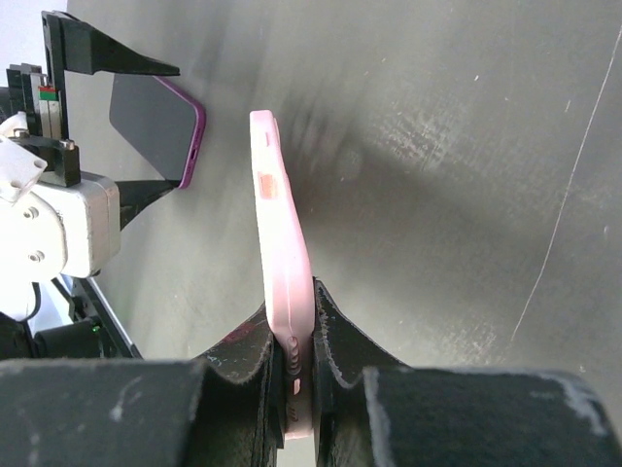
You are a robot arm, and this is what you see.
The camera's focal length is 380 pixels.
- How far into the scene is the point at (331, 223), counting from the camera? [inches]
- 8.5 inches
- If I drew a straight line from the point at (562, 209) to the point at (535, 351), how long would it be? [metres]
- 0.058 metres
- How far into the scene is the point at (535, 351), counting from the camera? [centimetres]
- 15.3 centimetres
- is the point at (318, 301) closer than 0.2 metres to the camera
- yes
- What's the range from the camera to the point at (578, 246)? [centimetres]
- 14.0 centimetres
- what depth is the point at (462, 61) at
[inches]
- 6.4 inches
